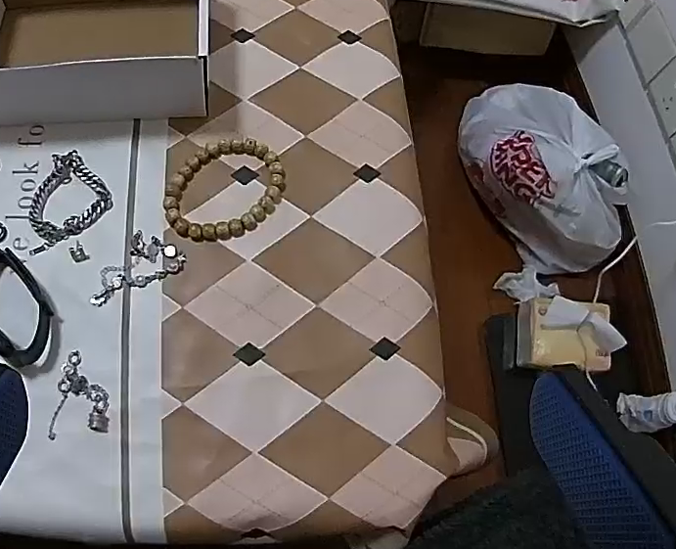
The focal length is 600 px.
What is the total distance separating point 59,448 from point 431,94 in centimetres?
83.5

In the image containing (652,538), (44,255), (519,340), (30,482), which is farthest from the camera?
(519,340)

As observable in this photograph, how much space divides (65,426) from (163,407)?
63 millimetres

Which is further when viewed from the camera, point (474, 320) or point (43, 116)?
point (474, 320)

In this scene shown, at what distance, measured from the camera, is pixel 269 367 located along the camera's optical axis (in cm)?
36.5

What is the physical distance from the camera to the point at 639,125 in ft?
2.685

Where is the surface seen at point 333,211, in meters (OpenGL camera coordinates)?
(-0.003, 0.042, -0.402)

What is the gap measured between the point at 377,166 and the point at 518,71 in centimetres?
71.2

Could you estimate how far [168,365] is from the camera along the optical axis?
1.165 ft

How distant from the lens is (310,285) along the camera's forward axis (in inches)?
15.15

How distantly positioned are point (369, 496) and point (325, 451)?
0.040 metres

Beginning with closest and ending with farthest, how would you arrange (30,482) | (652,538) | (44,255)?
(652,538), (30,482), (44,255)

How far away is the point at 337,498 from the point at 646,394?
0.686 metres

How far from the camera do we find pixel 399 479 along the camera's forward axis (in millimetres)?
358

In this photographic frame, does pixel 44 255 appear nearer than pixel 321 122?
Yes

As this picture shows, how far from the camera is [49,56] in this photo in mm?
401

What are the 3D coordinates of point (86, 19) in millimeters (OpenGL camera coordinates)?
(-197, 199, -415)

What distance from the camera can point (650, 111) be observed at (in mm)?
786

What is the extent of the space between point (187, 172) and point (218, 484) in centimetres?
20.1

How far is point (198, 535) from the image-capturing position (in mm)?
334

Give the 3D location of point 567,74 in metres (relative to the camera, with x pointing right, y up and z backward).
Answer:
(0.414, 0.339, -0.973)

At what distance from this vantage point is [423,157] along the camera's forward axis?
943mm

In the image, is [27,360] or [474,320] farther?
[474,320]
